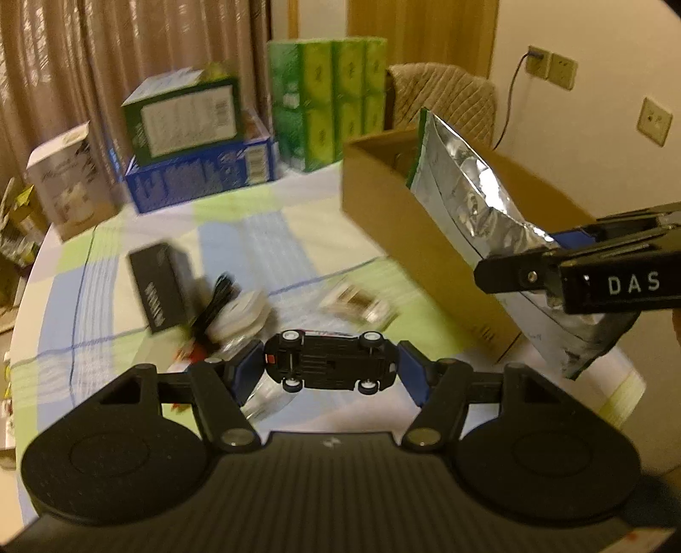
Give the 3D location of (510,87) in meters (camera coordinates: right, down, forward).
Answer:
(0.545, -0.557, 0.743)

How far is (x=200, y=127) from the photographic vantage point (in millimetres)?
463

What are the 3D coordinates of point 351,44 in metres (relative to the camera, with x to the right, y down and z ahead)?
(0.037, -0.430, 0.497)

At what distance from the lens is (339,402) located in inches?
11.74

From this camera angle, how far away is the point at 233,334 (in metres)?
0.316

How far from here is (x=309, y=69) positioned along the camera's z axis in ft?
1.568

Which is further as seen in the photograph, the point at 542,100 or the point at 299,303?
the point at 542,100

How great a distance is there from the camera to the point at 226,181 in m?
0.548

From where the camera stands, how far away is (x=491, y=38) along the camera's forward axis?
27.38 inches

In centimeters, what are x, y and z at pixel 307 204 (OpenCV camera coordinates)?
(-4.2, -11.2, 53.7)

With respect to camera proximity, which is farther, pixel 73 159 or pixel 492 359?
pixel 73 159

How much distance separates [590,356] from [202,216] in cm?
54.8

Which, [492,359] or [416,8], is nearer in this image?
[492,359]

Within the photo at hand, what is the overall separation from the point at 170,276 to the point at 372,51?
580 millimetres

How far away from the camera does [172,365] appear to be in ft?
0.948

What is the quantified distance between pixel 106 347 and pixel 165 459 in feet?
1.251

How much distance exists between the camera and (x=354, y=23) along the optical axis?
57.6 cm

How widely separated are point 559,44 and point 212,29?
4.351 ft

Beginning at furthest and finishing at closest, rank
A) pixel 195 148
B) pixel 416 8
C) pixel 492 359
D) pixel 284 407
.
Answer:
pixel 416 8, pixel 195 148, pixel 492 359, pixel 284 407

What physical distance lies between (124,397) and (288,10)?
1.148 meters

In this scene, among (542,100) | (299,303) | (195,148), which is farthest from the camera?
(542,100)

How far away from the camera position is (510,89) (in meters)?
0.743

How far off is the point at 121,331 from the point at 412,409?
1.188ft
